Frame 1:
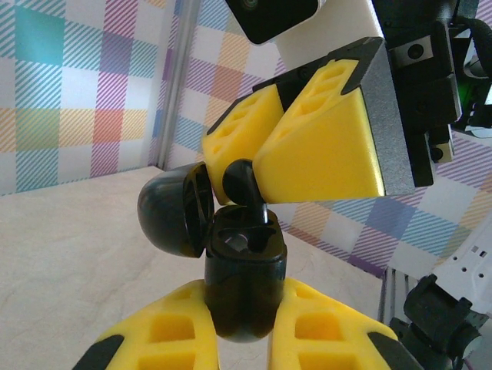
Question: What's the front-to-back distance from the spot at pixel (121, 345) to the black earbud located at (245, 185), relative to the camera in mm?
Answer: 33 mm.

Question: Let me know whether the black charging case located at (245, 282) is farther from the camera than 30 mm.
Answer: Yes.

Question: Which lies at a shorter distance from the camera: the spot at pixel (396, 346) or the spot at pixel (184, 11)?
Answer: The spot at pixel (396, 346).

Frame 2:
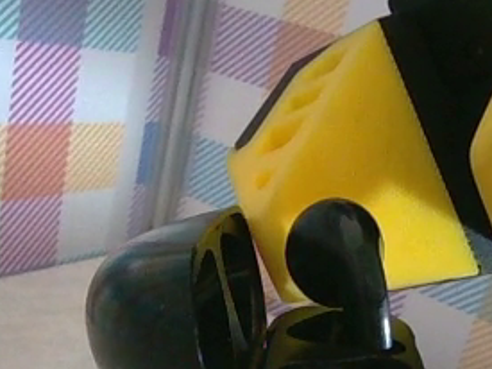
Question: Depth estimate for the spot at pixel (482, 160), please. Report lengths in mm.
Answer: 80 mm.

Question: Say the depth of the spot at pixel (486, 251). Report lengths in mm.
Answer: 148 mm.

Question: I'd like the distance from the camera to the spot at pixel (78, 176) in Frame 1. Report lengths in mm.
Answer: 748 mm.

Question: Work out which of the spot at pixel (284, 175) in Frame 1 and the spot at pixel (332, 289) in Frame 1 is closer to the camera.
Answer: The spot at pixel (284, 175) in Frame 1.

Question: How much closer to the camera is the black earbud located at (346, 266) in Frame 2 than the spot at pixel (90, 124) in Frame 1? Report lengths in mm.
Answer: 645 mm.

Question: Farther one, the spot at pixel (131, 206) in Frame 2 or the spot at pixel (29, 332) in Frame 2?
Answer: The spot at pixel (131, 206) in Frame 2.

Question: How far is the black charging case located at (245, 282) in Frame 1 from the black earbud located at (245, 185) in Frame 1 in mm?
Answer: 32 mm.

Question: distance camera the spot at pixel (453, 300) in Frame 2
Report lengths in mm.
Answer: 808 mm.

